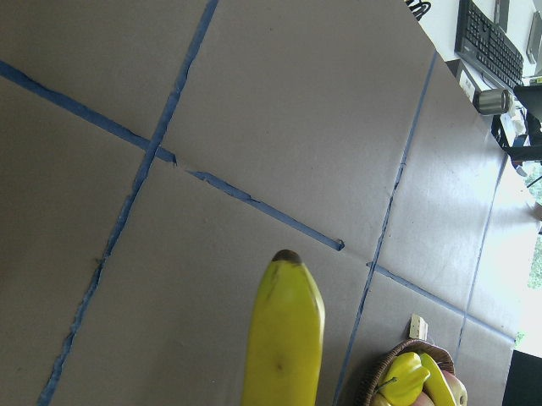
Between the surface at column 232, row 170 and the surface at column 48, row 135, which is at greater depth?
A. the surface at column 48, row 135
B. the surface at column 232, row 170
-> B
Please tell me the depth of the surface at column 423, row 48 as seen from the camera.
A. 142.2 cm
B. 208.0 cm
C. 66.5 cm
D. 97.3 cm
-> C
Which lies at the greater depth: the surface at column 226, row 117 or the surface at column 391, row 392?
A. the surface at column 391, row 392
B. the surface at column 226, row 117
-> A
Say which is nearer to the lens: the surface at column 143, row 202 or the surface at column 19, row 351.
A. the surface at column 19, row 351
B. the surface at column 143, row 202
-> A
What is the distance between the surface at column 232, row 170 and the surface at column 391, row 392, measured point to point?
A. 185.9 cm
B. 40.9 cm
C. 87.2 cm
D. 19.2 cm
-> B
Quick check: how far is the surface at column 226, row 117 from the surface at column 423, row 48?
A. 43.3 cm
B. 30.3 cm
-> A
